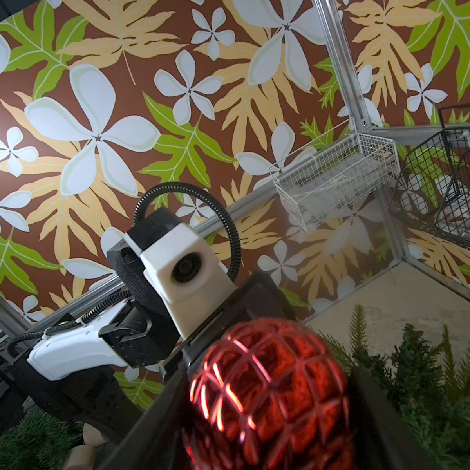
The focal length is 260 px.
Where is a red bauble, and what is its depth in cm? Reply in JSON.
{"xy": [268, 398], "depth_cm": 6.7}
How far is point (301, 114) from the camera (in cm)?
69.1
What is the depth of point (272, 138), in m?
0.69
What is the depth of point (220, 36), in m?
0.60
